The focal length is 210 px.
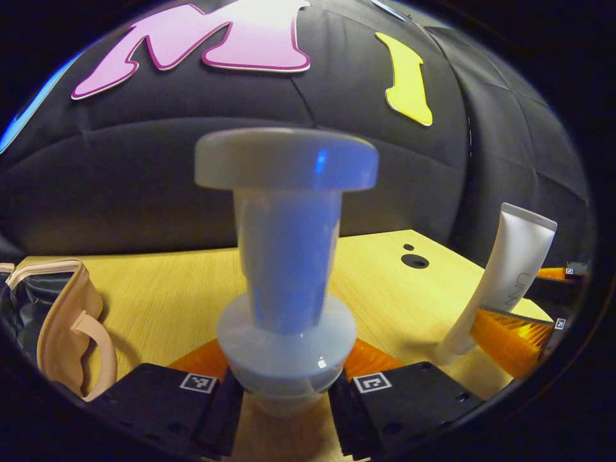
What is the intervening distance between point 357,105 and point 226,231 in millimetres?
314

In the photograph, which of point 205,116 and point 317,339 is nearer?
point 317,339

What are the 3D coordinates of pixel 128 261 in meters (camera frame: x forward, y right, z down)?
(0.255, -0.310, 0.058)

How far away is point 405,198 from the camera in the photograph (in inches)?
16.48

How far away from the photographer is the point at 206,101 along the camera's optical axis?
0.187 m

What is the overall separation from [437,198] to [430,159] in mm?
131

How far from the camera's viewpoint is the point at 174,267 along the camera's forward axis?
0.883ft

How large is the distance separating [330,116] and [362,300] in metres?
0.293

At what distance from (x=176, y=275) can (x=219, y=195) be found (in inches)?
5.84

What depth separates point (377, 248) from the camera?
0.388 metres

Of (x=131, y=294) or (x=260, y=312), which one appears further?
(x=131, y=294)

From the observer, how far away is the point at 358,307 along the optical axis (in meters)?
0.231

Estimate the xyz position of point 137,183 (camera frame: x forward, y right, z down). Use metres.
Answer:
(0.207, -0.232, -0.077)

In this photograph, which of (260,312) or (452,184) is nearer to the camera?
(260,312)

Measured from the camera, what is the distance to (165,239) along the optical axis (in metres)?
0.276

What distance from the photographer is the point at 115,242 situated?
0.785ft

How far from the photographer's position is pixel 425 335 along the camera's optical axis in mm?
178

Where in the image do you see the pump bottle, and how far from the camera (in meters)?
(285, 269), 0.054 meters
